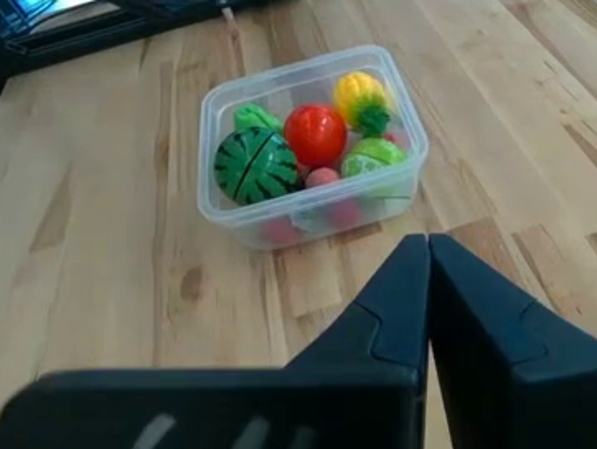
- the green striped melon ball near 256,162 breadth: 59 mm
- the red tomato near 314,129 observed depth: 436 mm
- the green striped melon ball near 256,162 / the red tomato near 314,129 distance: 69 mm
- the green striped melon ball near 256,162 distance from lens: 383 mm
